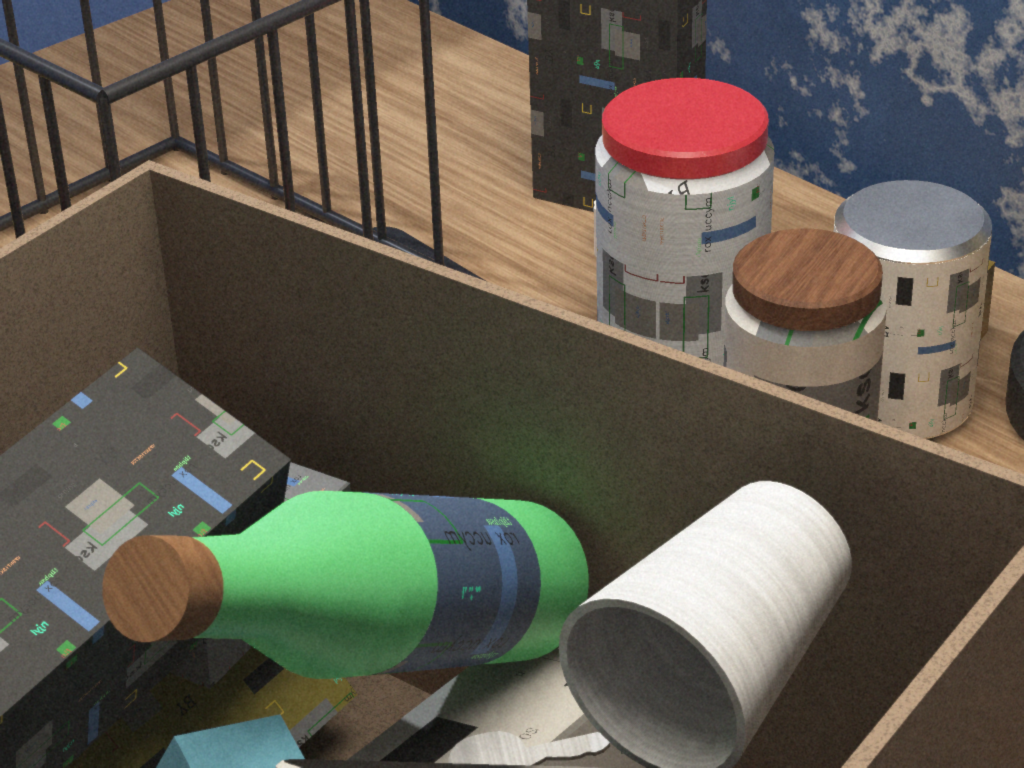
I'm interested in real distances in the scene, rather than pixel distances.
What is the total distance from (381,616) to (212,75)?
0.66 metres

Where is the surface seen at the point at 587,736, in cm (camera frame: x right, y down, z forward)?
(2.6, 12.0, 74.5)

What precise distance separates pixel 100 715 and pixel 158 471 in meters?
0.09

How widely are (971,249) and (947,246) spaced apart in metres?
0.01

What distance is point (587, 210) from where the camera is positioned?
127.1cm

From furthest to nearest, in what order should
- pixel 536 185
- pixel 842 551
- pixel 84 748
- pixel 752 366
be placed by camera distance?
pixel 536 185 > pixel 752 366 > pixel 84 748 > pixel 842 551

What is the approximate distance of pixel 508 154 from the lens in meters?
1.33

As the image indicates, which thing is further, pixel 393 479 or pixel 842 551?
pixel 393 479

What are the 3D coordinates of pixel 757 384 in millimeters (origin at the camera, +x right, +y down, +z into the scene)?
(83, 0, 739)

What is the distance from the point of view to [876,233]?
1.03 metres

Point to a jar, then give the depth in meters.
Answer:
(678, 207), 1.054 meters

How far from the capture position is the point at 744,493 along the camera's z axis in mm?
710

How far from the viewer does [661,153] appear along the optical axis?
3.428 feet

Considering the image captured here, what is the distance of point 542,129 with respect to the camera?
1256mm

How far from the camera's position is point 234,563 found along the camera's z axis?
0.64 m

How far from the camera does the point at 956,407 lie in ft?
3.51

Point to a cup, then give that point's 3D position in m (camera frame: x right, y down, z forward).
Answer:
(724, 604), at (0.064, 0.066, 0.658)

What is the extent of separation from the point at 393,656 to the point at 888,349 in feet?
1.37

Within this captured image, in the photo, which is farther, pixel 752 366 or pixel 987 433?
pixel 987 433
